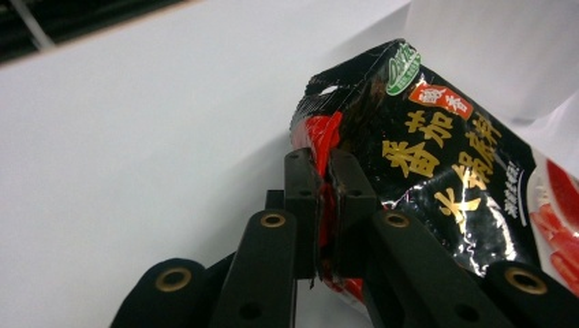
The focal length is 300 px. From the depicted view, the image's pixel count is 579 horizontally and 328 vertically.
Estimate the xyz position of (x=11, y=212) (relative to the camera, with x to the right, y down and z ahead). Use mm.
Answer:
(-164, 28, 173)

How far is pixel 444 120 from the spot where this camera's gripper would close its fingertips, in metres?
0.070

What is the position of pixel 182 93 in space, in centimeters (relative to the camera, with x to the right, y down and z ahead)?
(-8.8, -5.8, 24.2)

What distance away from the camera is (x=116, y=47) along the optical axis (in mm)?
279

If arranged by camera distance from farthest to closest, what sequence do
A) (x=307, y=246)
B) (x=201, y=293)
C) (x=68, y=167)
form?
(x=68, y=167) → (x=307, y=246) → (x=201, y=293)

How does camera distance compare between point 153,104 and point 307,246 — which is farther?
point 153,104

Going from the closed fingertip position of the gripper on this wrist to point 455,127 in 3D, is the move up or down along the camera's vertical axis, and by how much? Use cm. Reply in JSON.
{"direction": "up", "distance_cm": 2.4}

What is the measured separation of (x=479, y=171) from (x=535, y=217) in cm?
2.9

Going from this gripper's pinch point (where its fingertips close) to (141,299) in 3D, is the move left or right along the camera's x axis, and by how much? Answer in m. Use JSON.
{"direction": "left", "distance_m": 0.036}

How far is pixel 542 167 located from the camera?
0.471 feet

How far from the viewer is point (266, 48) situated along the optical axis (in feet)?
0.936

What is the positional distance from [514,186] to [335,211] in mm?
90

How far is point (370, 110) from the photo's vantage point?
0.440 ft

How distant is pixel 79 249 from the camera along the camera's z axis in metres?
0.162

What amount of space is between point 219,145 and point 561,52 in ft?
0.758

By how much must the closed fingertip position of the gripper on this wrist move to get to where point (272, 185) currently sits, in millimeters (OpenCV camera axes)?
(-21, 6, 79)

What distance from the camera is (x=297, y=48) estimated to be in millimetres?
287

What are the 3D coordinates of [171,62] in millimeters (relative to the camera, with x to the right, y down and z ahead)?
(-107, -92, 267)

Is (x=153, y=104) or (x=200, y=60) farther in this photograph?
(x=200, y=60)

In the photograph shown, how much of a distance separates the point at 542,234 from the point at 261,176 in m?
0.143

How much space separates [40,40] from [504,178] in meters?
1.740

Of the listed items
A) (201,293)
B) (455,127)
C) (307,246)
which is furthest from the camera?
(455,127)

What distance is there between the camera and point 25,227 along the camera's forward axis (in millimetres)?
168

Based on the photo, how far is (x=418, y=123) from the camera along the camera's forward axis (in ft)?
0.436

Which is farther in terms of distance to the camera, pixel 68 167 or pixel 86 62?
pixel 86 62

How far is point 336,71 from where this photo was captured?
0.479ft

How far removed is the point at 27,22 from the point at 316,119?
1649 mm
